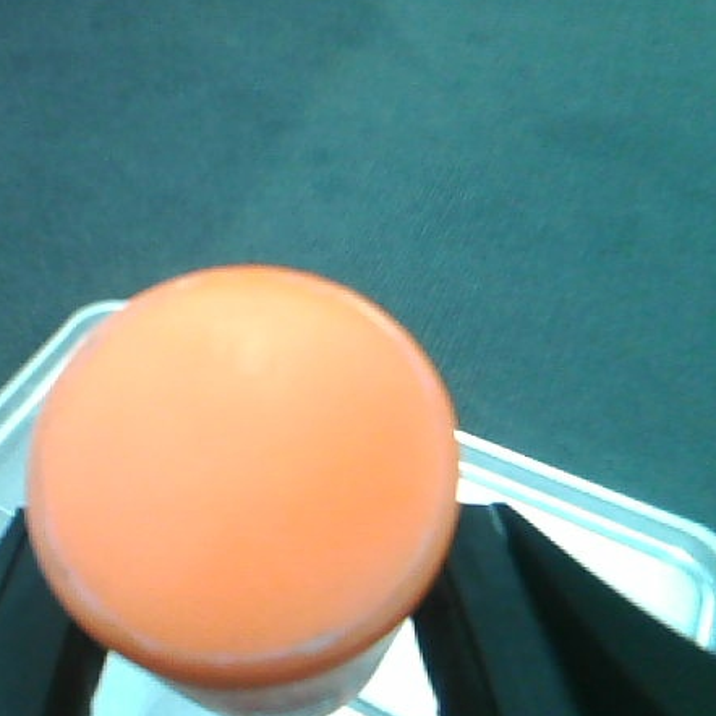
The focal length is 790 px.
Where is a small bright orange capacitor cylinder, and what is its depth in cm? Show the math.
Position in the image: (243, 512)
Endpoints: (137, 662), (354, 293)
Size in pixels = sqrt((354 - 137)^2 + (662 - 293)^2) = 428 px
Physical size: about 4.4 cm
Distance from the camera = focal length * physical size / size in pixels = 790 * 4.4 / 428 = 8.1 cm
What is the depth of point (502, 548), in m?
0.10
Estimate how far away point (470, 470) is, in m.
0.26
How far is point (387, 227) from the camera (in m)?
0.35
